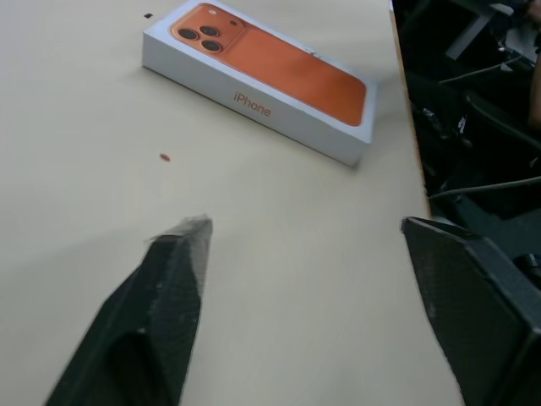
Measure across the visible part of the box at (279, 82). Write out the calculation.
True span ≈ 18.0 cm
Edge pixels: (158, 22), (372, 128)
Span in the image = √((372 - 158)² + (128 - 22)²) = 239 px
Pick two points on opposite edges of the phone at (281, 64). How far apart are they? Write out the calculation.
True span ≈ 16.1 cm
Edge pixels: (183, 16), (363, 105)
Span in the image = √((363 - 183)² + (105 - 16)²) = 201 px
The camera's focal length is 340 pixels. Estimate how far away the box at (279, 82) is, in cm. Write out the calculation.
Depth = focal length × true span / span in the image = 340 × 18.0 / 239 = 25.6 cm
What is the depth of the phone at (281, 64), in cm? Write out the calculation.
Depth = focal length × true span / span in the image = 340 × 16.1 / 201 = 27.2 cm
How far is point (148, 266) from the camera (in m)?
0.070
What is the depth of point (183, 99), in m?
0.244
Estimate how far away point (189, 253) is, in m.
0.081
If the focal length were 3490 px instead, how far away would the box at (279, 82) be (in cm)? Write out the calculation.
Depth = focal length × true span / span in the image = 3490 × 18.0 / 239 = 262.8 cm
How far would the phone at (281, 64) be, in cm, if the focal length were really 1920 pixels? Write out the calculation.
Depth = focal length × true span / span in the image = 1920 × 16.1 / 201 = 153.8 cm
